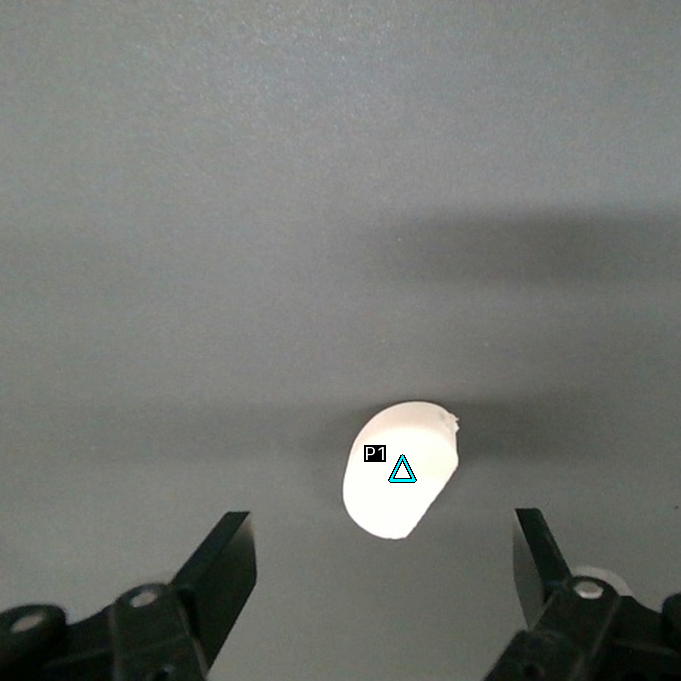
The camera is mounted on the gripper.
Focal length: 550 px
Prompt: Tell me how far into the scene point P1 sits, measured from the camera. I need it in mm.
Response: It's about 248 mm away.

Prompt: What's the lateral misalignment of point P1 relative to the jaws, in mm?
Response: Close to 2 mm to the right.

